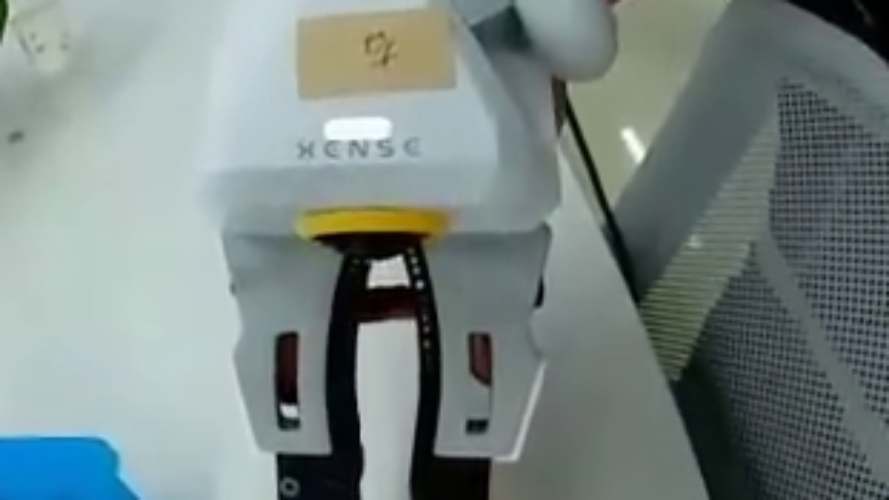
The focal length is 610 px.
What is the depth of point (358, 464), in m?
0.163
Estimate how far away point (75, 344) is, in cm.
31.7
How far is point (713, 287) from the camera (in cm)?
29.2
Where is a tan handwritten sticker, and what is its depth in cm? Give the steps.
Location: (375, 50)
Endpoints: (298, 59), (452, 47)
Span in pixels = sqrt((452 - 298)^2 + (59 - 47)^2) = 154 px
Actual span: about 2.4 cm
Distance from the camera = focal length * actual span / span in pixels = 610 * 2.4 / 154 = 9.5 cm
